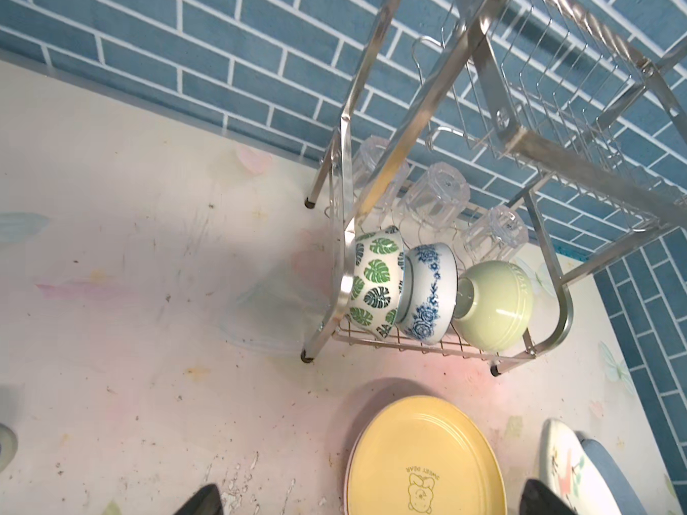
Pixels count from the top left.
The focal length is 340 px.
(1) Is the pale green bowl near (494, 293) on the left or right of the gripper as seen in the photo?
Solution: right
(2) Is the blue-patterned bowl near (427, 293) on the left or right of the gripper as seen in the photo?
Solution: right
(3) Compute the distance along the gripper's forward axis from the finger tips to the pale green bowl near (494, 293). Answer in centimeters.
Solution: ~30.8 cm
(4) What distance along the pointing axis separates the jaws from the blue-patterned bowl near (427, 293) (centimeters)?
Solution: ~26.6 cm
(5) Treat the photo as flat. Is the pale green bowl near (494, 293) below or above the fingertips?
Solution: above
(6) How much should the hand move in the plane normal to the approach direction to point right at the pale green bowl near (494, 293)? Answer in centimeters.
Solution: right by 15.7 cm; down by 9.2 cm
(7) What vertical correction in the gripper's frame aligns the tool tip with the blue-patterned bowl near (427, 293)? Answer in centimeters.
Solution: down by 7.1 cm
